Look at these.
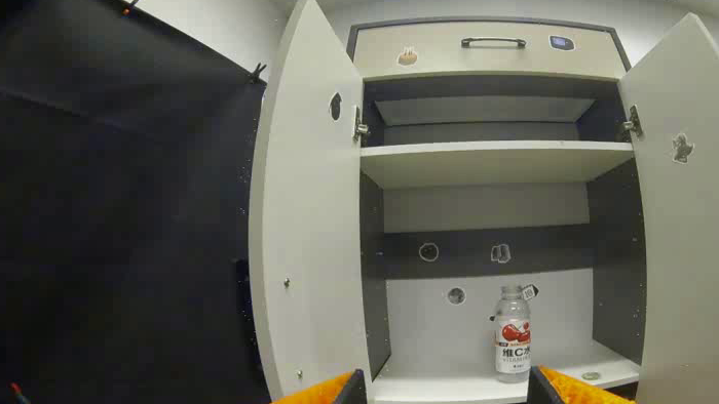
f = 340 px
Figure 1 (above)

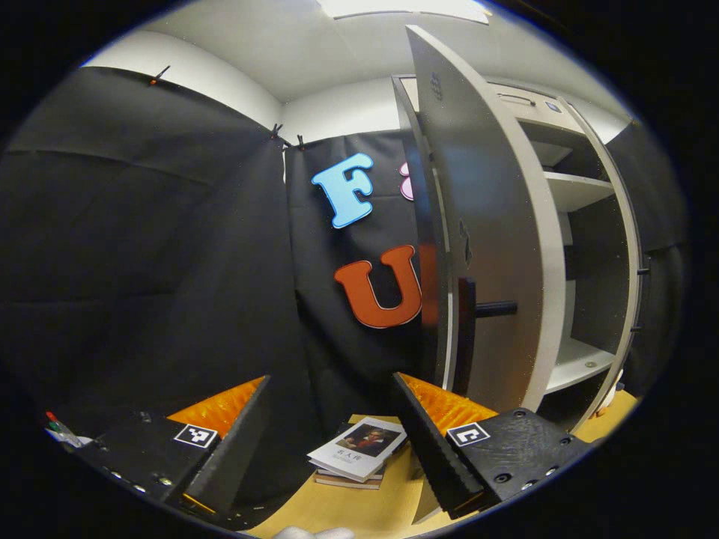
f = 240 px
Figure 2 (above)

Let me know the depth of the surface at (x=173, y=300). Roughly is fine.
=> 46 cm.
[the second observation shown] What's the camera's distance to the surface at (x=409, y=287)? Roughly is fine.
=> 89 cm.
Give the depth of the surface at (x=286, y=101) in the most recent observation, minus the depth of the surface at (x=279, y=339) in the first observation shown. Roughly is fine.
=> 125 cm.
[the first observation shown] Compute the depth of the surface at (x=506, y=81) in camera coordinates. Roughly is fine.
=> 50 cm.
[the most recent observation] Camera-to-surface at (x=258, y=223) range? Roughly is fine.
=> 77 cm.
